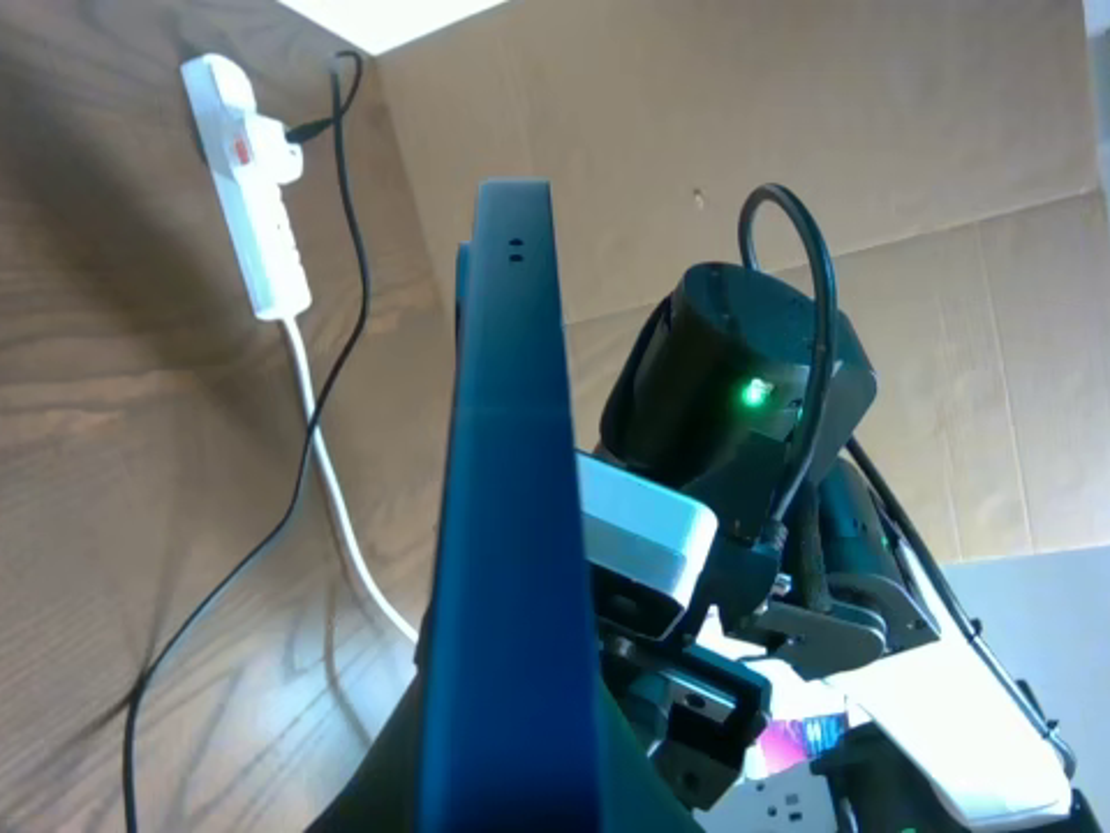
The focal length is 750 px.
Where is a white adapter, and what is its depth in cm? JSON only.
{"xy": [253, 160], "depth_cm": 56.5}
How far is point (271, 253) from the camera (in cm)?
60.0
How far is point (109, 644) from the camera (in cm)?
40.2
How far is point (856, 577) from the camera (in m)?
0.28
